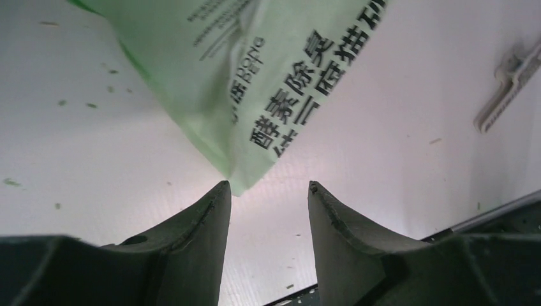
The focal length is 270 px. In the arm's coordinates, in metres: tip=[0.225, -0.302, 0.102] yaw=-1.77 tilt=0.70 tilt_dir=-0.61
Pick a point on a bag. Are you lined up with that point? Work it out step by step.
Bag: at (241, 62)
Going straight down, the gripper lands at: (235, 149)
Offset right in the picture ≈ 0.006 m
Offset up in the picture ≈ 0.072 m
Picture right, in the arm's axes = (cos(yaw), sin(yaw)) = (cos(-1.77), sin(-1.77)) = (-0.198, -0.980)
Picture up, in the arm's axes = (-sin(yaw), cos(yaw)) = (0.980, -0.198)
Move = offset right · picture right + offset up · picture up = 0.006 · (-0.198, -0.980) + 0.072 · (0.980, -0.198) = (0.069, -0.020) m
New position = tip + move = (0.225, -0.302) + (0.069, -0.020) = (0.294, -0.322) m
Length of the move = √(0.069² + (-0.020)²) = 0.072 m
Lined up (within 0.02 m)? 0.072 ≥ 0.02, so no
